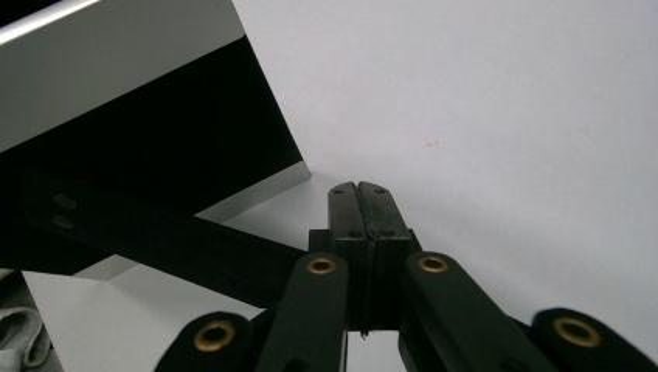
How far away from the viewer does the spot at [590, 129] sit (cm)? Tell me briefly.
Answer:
Approximately 20.8cm.
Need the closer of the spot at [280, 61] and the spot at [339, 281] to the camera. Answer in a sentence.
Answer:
The spot at [339, 281] is closer to the camera.
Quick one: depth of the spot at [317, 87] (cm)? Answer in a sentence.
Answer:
The depth is 28.0cm.
